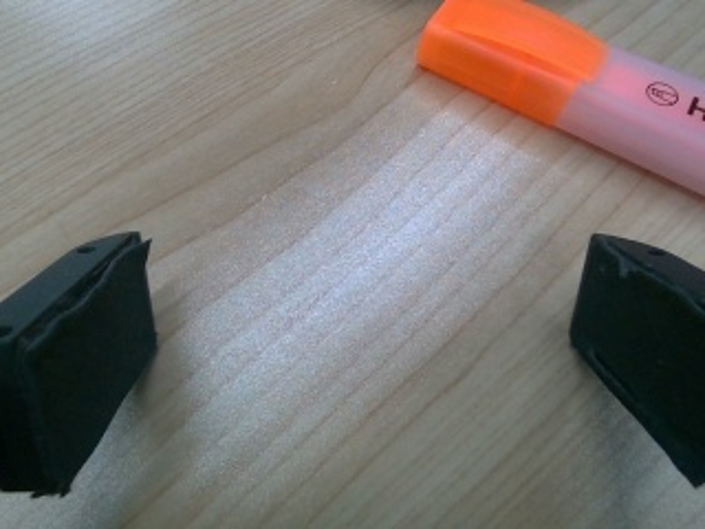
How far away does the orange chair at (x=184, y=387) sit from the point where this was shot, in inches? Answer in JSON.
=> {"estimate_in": null}
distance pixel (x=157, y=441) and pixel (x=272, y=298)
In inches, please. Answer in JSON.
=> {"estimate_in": 1.4}
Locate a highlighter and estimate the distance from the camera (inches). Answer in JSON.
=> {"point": [626, 109], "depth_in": 4.4}
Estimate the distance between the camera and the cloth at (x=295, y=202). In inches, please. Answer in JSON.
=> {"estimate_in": null}
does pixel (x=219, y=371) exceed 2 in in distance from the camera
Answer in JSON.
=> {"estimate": true}
